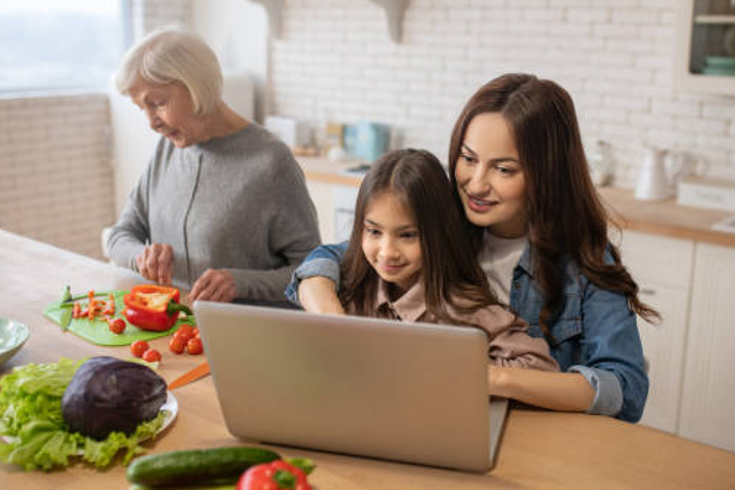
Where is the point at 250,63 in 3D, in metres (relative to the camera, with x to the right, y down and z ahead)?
(-0.76, -1.17, 5.01)

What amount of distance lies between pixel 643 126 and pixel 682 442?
256 cm

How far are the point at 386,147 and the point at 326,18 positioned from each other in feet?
2.94

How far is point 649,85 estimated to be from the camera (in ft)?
11.5

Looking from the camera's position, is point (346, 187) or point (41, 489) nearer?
point (41, 489)

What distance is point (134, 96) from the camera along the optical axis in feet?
7.06

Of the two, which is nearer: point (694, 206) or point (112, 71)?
point (694, 206)

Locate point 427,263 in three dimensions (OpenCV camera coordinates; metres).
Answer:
(0.11, 0.03, 1.47)

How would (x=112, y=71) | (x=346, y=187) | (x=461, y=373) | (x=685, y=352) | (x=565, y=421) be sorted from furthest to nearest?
1. (x=112, y=71)
2. (x=346, y=187)
3. (x=685, y=352)
4. (x=565, y=421)
5. (x=461, y=373)

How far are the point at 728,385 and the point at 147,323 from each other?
2.26m

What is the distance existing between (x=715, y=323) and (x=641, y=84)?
1189 mm

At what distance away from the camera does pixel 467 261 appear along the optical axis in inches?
59.4

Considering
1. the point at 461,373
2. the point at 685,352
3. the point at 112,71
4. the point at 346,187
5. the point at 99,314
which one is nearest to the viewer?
the point at 461,373

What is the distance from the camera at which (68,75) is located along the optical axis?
190 inches

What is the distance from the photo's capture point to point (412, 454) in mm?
1169

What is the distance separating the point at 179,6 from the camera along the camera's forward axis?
5106mm

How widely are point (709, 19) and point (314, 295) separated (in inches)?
92.5

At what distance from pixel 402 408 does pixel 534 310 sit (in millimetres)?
518

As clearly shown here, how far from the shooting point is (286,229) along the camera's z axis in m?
2.24

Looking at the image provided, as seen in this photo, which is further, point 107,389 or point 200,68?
point 200,68

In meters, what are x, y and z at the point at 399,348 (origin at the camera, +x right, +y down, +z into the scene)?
(0.04, 0.14, 1.04)

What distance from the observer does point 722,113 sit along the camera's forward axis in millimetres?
3346

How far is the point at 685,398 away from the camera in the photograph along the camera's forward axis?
10.1 ft
